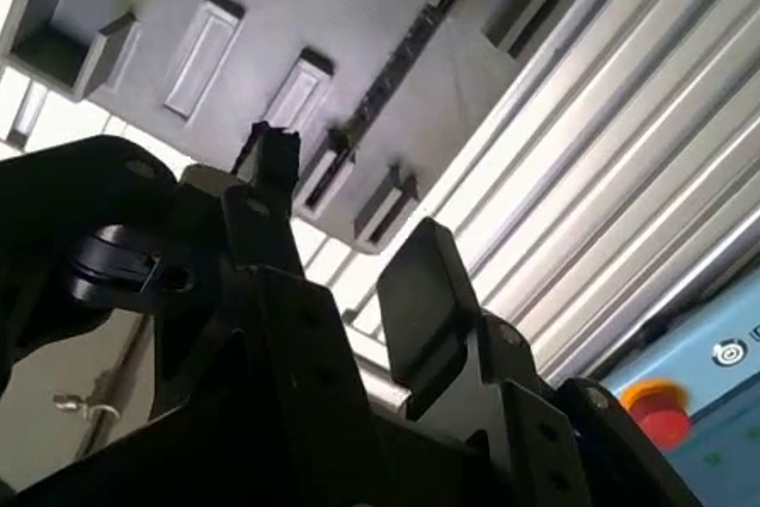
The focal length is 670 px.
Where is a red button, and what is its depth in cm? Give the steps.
Position in the image: (657, 412)
Opposite edges: (647, 394), (683, 441)
Size in the image = √((683 − 647)² + (441 − 394)²) = 59 px
Physical size ≈ 3.0 cm
Depth = focal length × physical size / size in the image = 670 × 3.0 / 59 = 34.1 cm
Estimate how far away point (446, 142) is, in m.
0.32
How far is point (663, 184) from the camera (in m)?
0.34
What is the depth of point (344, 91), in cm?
31.0
